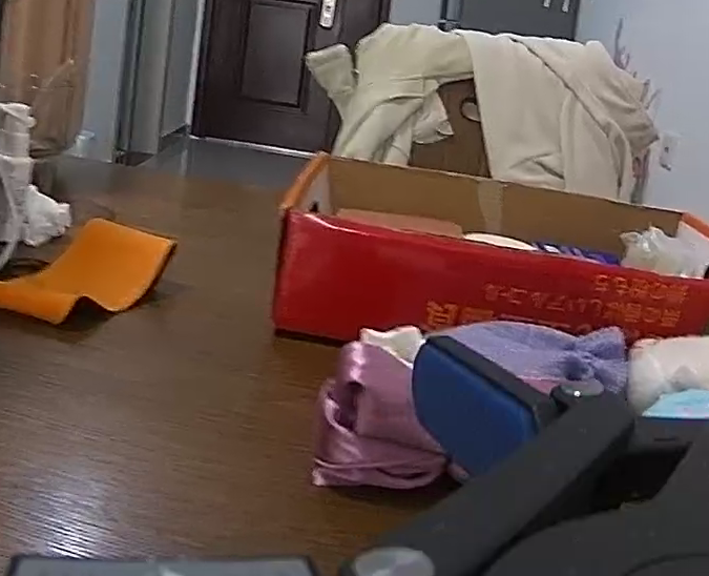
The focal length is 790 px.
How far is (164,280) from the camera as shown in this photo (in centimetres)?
51.3

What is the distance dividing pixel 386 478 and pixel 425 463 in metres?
0.017

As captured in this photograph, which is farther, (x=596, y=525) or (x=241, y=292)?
(x=241, y=292)

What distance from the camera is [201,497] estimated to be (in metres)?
0.300

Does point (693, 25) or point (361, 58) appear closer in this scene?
point (361, 58)

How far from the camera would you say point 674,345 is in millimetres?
404

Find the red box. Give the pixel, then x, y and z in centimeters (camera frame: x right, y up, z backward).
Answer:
(519, 281), at (9.3, 0.2, -43.8)

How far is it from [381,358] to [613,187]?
3.483 feet

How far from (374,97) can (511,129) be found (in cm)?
23.7

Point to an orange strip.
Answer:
[78,281]

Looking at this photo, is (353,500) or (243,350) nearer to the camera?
(353,500)

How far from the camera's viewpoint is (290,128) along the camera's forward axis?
4.871 meters

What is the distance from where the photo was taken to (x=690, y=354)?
1.302 feet

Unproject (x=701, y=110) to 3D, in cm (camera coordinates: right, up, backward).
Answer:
(88.7, 39.3, -180.3)

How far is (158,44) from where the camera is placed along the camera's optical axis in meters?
4.019

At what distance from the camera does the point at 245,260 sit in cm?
58.2

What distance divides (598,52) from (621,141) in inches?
6.13

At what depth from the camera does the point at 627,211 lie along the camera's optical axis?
0.653 m

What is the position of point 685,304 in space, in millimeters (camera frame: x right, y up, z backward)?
(197, -16, -438)

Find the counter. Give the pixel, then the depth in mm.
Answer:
(130, 417), 346 mm
